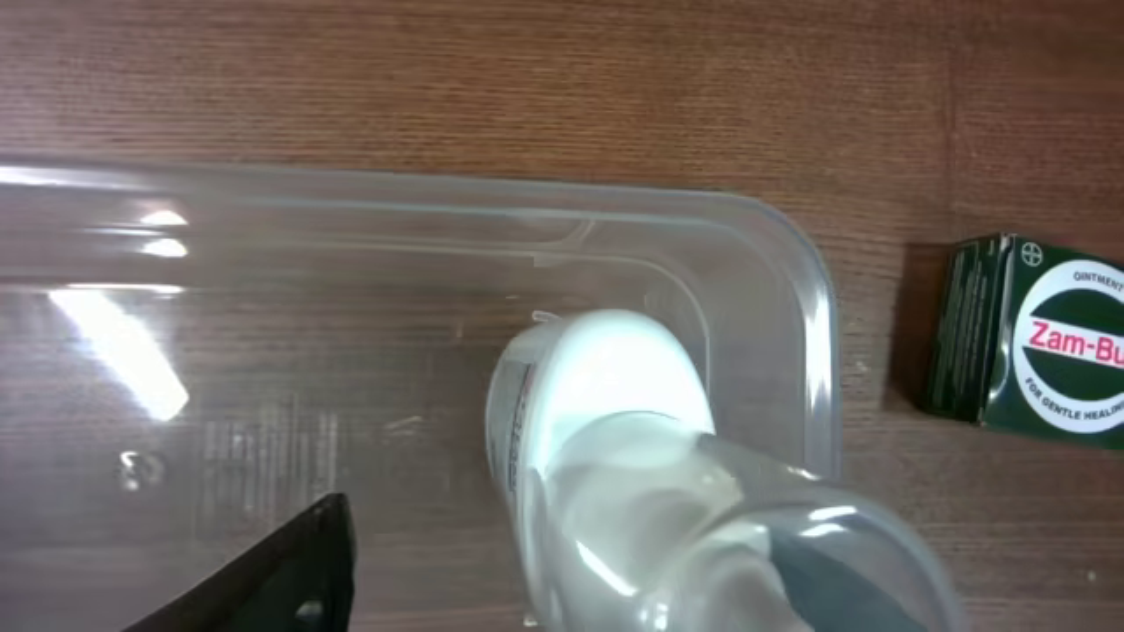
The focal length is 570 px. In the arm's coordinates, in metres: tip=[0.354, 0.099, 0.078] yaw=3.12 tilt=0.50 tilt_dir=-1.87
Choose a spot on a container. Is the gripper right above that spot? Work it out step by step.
Container: pixel (264, 316)
Spot straight below the gripper: (516, 435)
Offset right in the picture ~ -0.079 m
Offset up in the picture ~ 0.037 m
Picture right, in the arm's axes = (cos(yaw), sin(yaw)) = (cos(3.12), sin(3.12)) = (-1.000, 0.022)
Picture up, in the arm's axes = (-sin(yaw), cos(yaw)) = (-0.022, -1.000)
Move = offset right * picture right + offset up * picture up = -0.079 * (-1.000, 0.022) + 0.037 * (-0.022, -1.000) = (0.078, -0.039) m
Goal = tip + move = (0.354, 0.099) + (0.078, -0.039) = (0.432, 0.060) m
Length of the move = sqrt(0.078**2 + (-0.039)**2) = 0.087 m
Lined up (within 0.02 m)? 0.087 >= 0.02, so no
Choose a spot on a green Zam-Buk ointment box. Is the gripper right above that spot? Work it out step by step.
Green Zam-Buk ointment box: pixel (1028, 350)
Spot straight below the gripper: (516, 435)
Offset right in the picture ~ 0.159 m
Offset up in the picture ~ 0.028 m
Picture right, in the arm's axes = (cos(yaw), sin(yaw)) = (cos(3.12), sin(3.12)) = (-1.000, 0.022)
Picture up, in the arm's axes = (-sin(yaw), cos(yaw)) = (-0.022, -1.000)
Move = offset right * picture right + offset up * picture up = 0.159 * (-1.000, 0.022) + 0.028 * (-0.022, -1.000) = (-0.160, -0.025) m
Goal = tip + move = (0.354, 0.099) + (-0.160, -0.025) = (0.194, 0.074) m
Length of the move = sqrt((-0.160)**2 + (-0.025)**2) = 0.162 m
Lined up (within 0.02 m)? 0.162 >= 0.02, so no
